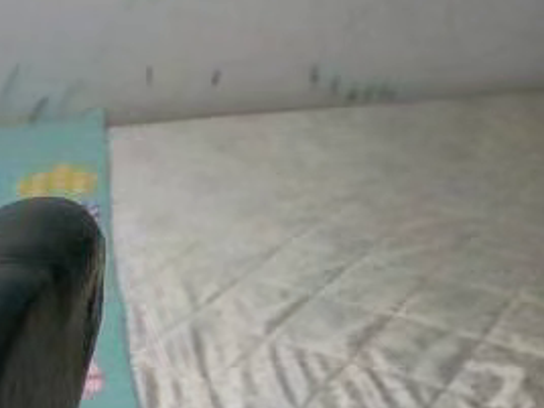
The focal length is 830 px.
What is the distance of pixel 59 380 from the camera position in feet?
0.288

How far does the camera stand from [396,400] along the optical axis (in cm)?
71.4

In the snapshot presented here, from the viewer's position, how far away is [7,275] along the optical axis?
0.262ft

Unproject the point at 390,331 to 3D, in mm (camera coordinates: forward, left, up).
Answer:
(815, -118, -125)

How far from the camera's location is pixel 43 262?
8.5cm

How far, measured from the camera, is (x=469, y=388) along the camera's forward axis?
72.8 cm

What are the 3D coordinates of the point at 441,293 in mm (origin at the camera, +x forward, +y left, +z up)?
(881, -182, -95)

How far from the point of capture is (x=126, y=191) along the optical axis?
1.134 meters

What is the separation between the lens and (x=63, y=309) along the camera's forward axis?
0.286ft

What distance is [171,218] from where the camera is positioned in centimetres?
105.8

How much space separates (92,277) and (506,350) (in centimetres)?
73.9

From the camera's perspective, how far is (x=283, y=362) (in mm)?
770

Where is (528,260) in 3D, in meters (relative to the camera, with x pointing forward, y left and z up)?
(0.946, -0.296, -0.065)

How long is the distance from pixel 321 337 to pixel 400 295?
119 millimetres
